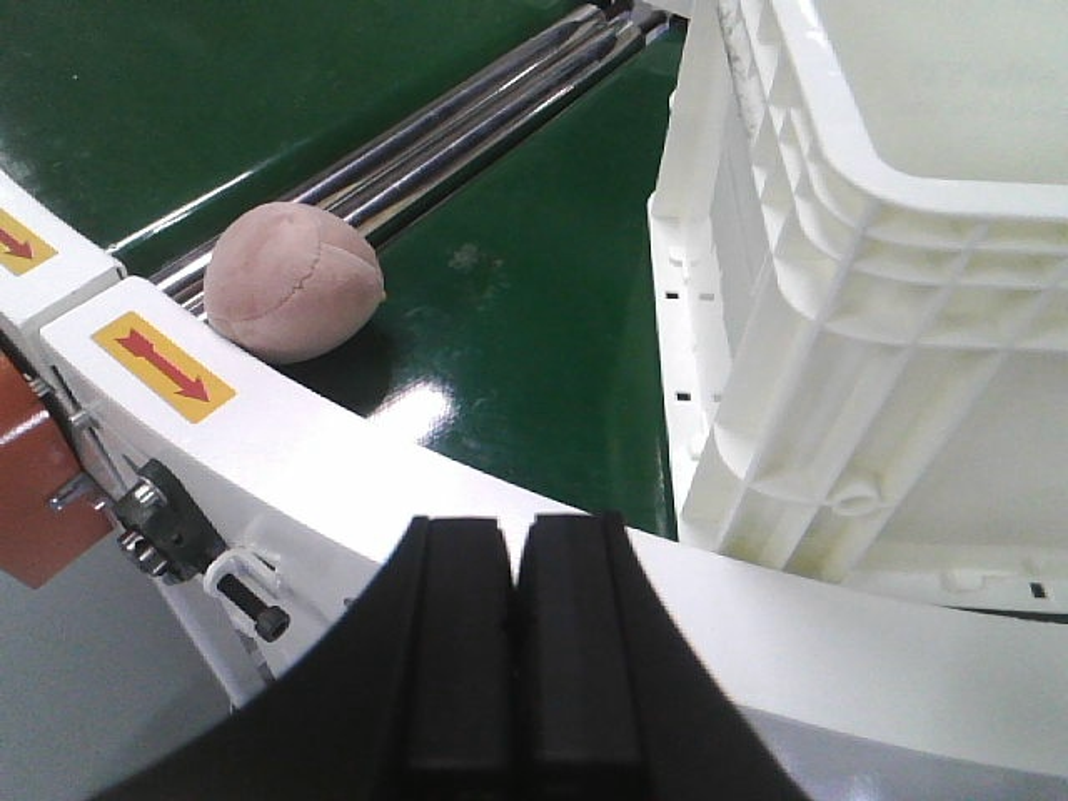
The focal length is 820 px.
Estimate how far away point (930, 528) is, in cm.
33.3
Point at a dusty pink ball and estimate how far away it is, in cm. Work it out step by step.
Location: (297, 279)
Opposite edges: (221, 237), (360, 329)
Size in pixels = √((360 − 221)² + (329 − 237)²) = 167 px
True size ≈ 8.1 cm
Distance = focal length × true size ÷ size in pixels = 820 × 8.1 ÷ 167 = 39.8 cm
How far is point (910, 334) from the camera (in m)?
0.239
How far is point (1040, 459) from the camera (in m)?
0.291
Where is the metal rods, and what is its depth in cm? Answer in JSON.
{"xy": [468, 119], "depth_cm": 60.7}
